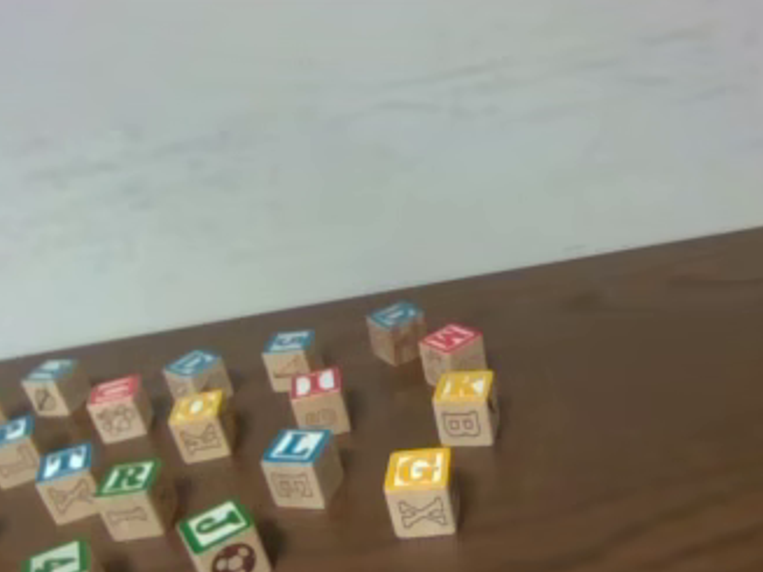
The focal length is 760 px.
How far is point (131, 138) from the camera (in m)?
0.560
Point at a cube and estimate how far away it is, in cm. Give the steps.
Location: (232, 563)
Endpoints: (194, 565), (256, 533)
Span in the image = √((256 − 194)² + (565 − 533)²) = 70 px
Real span ≈ 3.0 cm
Depth = focal length × real span ÷ span in the image = 760 × 3.0 ÷ 70 = 32.6 cm
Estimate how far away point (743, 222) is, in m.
0.599
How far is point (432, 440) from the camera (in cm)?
42.7
